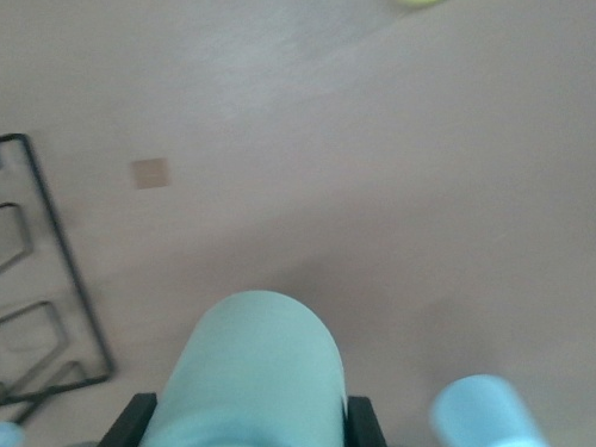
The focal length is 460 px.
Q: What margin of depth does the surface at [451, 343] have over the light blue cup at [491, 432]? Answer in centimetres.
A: 6.0 centimetres
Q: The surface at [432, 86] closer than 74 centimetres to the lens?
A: yes
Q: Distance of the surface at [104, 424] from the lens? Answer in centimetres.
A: 42.7 centimetres
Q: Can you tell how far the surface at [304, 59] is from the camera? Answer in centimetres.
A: 37.2 centimetres
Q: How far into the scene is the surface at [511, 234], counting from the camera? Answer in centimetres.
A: 40.0 centimetres
